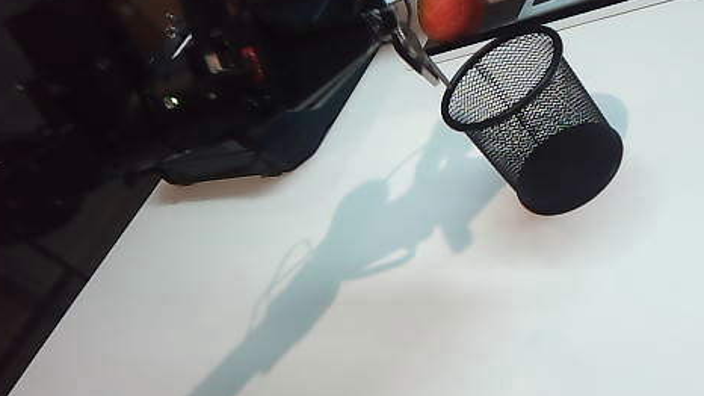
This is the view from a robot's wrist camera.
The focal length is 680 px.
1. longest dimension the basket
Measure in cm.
13.0 centimeters
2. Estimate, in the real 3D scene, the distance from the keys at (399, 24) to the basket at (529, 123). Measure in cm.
10.2 centimeters
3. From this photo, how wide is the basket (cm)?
7.9 centimeters
